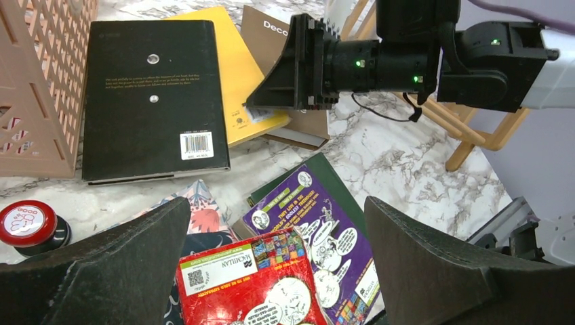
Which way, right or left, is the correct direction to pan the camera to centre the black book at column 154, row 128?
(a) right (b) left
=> (b)
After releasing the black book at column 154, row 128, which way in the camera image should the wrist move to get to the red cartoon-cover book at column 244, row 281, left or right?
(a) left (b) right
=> (b)
